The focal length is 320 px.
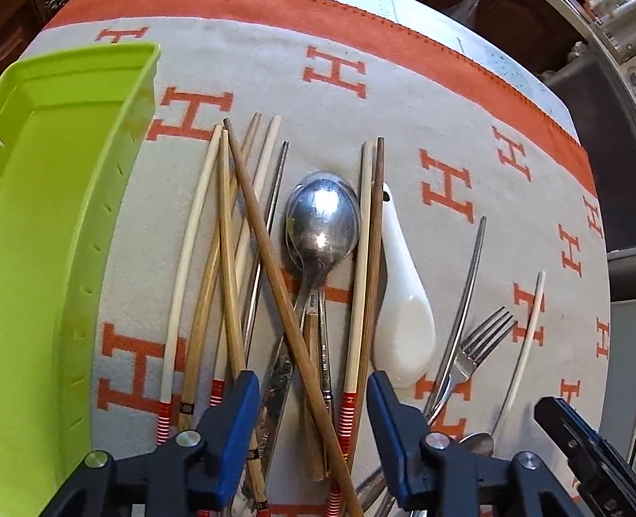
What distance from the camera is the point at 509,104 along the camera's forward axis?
27.3 centimetres

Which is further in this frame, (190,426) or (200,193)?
(200,193)

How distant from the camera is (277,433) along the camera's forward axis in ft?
0.46

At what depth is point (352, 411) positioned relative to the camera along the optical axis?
0.482 feet

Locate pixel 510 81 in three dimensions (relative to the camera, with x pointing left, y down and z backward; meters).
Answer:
(-0.242, -0.234, -0.303)

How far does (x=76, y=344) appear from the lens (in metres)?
0.10

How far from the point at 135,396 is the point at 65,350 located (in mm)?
50

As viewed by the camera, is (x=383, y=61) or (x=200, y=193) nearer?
(x=200, y=193)

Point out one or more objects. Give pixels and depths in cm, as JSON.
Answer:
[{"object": "spoon", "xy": [323, 219], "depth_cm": 16.5}, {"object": "crossed chopsticks", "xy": [259, 271], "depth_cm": 15.9}]

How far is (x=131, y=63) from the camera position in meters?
0.13

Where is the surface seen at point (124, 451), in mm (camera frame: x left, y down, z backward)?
(101, 97, -119)

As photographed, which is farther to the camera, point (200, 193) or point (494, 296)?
point (494, 296)

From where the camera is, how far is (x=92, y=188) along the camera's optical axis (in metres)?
0.10

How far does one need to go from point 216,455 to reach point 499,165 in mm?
286

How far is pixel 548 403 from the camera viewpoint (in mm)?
147

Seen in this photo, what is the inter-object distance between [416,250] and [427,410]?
9.9cm

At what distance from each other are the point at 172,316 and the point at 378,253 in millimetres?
113

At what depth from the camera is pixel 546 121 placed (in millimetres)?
299
